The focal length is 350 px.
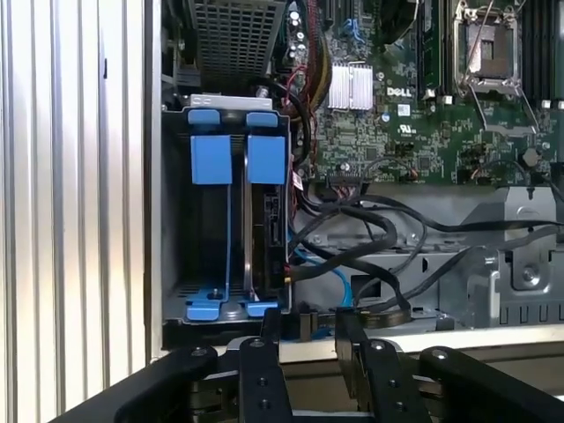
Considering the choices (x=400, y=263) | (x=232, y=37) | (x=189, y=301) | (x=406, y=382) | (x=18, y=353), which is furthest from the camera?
(x=18, y=353)

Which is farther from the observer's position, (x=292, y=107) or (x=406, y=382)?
(x=292, y=107)

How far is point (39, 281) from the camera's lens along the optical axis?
31.3cm

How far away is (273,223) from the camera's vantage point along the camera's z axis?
198mm

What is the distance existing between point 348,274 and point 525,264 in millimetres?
153

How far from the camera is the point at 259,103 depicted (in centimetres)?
19.2

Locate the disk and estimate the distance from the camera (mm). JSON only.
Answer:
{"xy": [265, 176], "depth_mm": 191}

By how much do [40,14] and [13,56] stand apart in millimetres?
46

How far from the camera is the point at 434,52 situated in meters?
0.333

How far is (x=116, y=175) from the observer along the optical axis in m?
0.328

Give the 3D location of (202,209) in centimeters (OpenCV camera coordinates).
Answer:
(-7.4, -0.6, 32.9)

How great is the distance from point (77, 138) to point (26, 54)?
86mm

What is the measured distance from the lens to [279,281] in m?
0.193

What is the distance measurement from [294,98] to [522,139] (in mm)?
283

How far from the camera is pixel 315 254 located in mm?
247

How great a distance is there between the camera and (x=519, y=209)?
0.283 m

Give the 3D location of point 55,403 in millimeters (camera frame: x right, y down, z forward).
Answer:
(-205, 169, 312)

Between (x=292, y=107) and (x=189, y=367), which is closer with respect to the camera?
(x=189, y=367)
